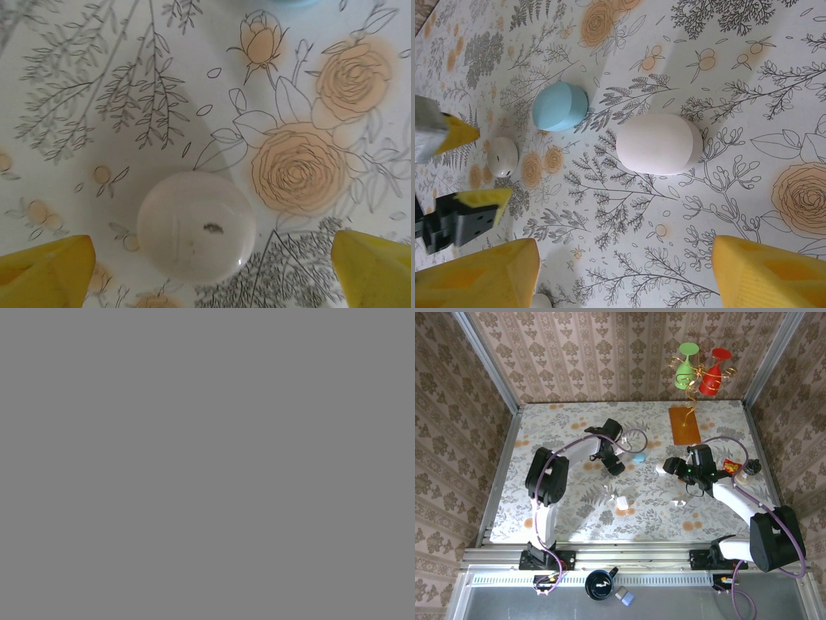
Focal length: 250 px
Input: depth of pixel 133,187
1. 11.8 cm
2. 5.9 cm
3. 23.3 cm
4. 3.0 cm
Output: 1. 11.8 cm
Input: I want to know how far the round white case seen at 195,226 is from the camera.
1. 9.5 cm
2. 3.7 cm
3. 2.3 cm
4. 5.9 cm
Output: 1. 9.5 cm
Input: What's the depth of the flowered worktop seen at 97,77 in this frame?
1. 10.8 cm
2. 3.0 cm
3. 7.1 cm
4. 4.6 cm
Output: 1. 10.8 cm
Input: What is the distance between the camera and pixel 36,133?
1. 6.2 cm
2. 22.4 cm
3. 11.7 cm
Output: 3. 11.7 cm
Input: Need depth of pixel 340,204 from the camera.
1. 5.6 cm
2. 10.8 cm
3. 1.5 cm
4. 2.9 cm
Output: 2. 10.8 cm
